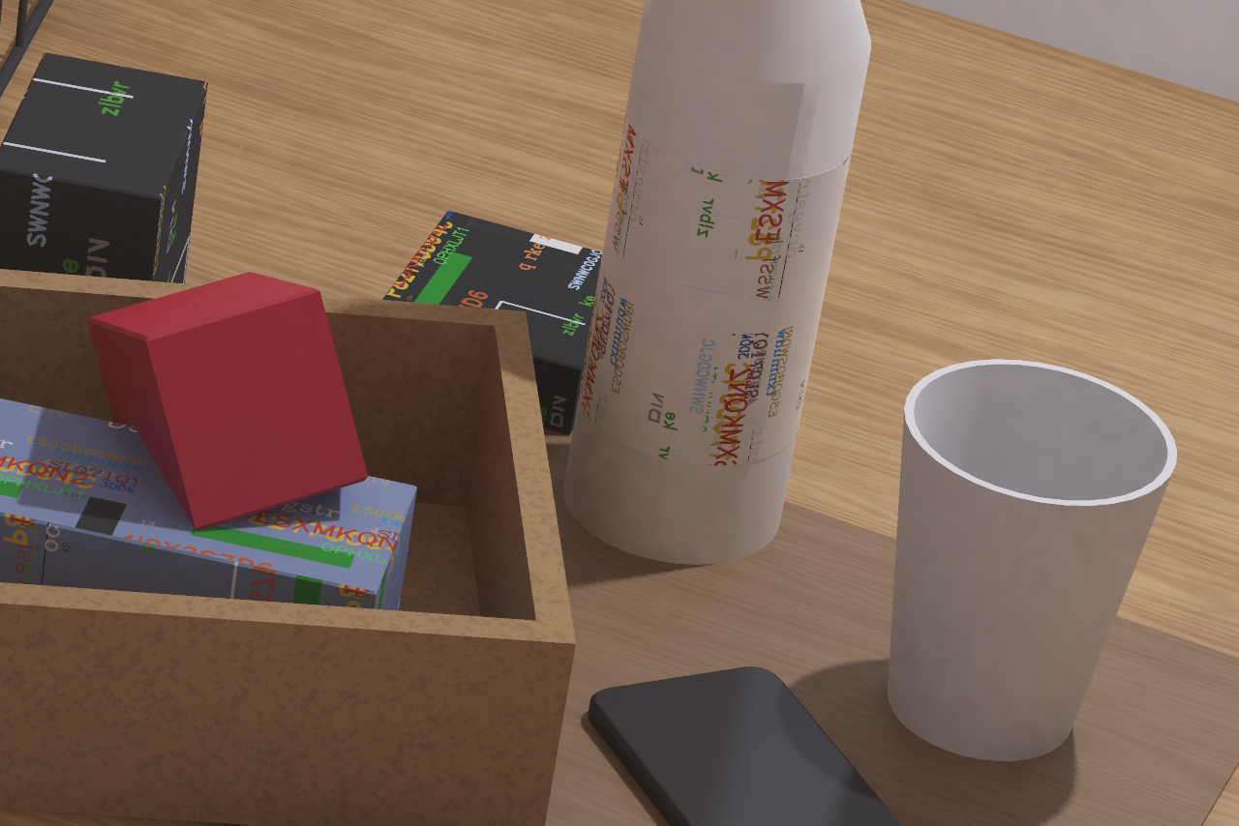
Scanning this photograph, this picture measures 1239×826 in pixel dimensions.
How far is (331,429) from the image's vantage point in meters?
1.576

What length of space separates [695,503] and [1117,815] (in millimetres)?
185

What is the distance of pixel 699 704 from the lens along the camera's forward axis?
163.4 centimetres

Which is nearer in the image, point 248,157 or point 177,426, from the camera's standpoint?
point 177,426

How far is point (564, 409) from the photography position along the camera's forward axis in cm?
177.8

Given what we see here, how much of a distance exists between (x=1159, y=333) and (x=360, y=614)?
0.486 metres

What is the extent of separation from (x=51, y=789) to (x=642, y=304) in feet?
0.894

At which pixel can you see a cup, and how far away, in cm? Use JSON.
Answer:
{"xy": [1011, 559], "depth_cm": 159.5}

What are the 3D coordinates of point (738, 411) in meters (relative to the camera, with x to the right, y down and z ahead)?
(0.040, 0.000, 1.693)

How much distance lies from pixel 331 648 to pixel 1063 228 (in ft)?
1.770

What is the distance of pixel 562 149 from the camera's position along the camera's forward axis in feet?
6.466

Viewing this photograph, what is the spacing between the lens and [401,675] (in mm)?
1532

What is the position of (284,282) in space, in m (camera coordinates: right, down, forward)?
(-0.106, -0.041, 1.603)

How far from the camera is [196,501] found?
1.565 metres

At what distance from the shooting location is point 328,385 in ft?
5.167

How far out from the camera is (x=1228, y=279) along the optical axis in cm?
196.0

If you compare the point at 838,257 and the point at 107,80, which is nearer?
the point at 107,80

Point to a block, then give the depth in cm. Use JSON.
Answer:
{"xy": [232, 395], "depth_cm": 156.6}

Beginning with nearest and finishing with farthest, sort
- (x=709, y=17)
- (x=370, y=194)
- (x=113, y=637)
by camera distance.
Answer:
(x=113, y=637), (x=709, y=17), (x=370, y=194)
